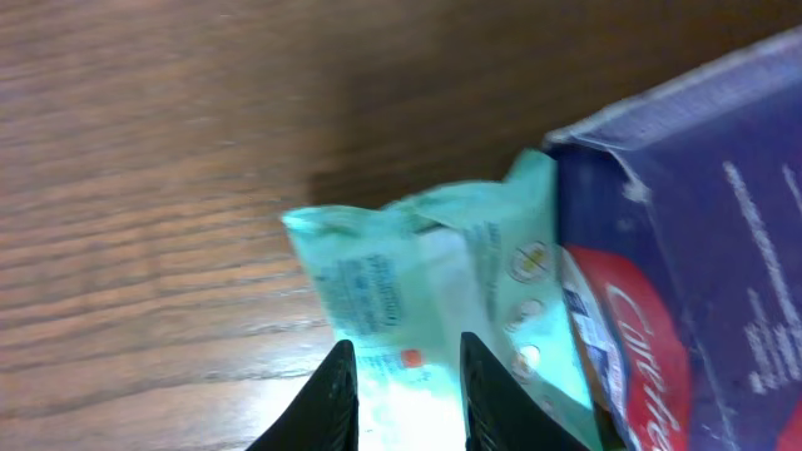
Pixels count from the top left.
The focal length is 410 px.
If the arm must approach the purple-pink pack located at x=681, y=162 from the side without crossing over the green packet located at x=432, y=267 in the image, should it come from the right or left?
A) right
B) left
A
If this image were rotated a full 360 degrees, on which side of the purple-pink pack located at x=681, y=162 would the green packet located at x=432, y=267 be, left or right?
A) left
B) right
A
